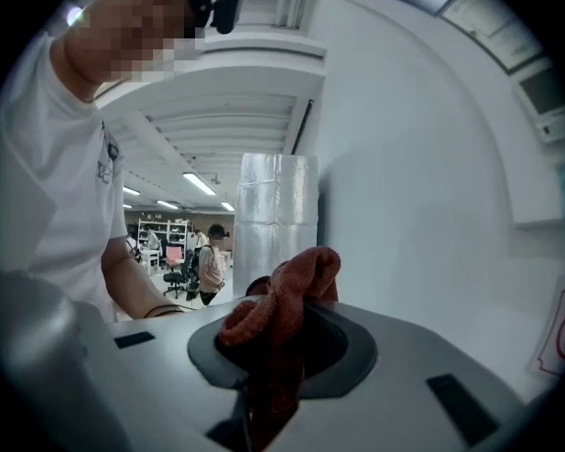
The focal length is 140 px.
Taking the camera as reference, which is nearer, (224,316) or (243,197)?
(224,316)

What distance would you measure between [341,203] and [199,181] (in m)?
2.700

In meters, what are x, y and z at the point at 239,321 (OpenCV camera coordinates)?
(-0.024, 0.054, 0.067)

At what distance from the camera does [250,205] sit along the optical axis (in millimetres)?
580

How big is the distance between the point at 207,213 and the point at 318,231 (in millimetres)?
4668

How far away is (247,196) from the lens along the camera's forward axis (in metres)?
0.584

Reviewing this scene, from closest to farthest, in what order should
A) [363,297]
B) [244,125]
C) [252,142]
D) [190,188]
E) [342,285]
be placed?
[363,297] → [342,285] → [244,125] → [252,142] → [190,188]

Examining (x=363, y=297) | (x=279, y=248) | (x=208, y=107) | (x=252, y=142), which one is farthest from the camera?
(x=252, y=142)

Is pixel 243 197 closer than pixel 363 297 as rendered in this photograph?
No

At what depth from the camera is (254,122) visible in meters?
1.420

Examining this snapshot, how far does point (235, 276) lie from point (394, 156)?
675 millimetres

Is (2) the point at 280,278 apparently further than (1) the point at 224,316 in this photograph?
Yes

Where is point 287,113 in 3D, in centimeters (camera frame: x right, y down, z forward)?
(4.8, -123.3, 128.9)

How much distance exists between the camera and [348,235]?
1.504 feet

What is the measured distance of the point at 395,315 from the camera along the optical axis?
22.6cm

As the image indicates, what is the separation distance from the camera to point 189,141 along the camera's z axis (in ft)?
5.485

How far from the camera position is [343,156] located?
1.661 ft

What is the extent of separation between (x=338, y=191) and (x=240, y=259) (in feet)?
1.631

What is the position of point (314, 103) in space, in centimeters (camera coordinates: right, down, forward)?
(25.5, -98.6, 89.6)

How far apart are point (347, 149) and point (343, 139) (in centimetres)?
6.8

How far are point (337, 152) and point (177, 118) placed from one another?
1901mm

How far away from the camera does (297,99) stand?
92.6 centimetres

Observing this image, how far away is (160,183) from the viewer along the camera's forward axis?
3.108 meters
